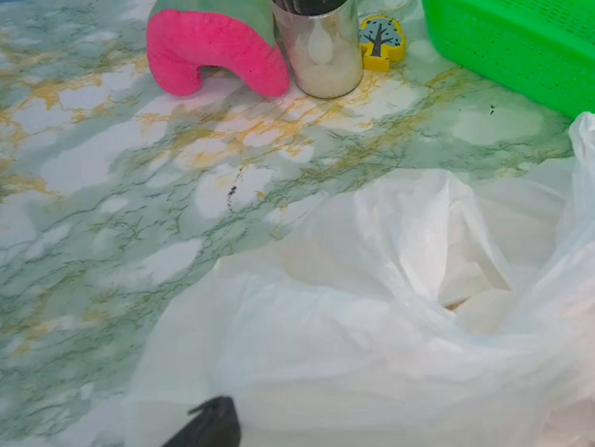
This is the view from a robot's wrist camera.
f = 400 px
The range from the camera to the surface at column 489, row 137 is thirty-two centimetres.
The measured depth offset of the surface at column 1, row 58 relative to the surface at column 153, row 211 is ten centimetres.
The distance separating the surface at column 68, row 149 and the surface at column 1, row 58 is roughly thirteen centimetres.
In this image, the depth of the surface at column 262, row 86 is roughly thirty-six centimetres.
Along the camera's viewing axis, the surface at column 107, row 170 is thirty-eight centimetres out.
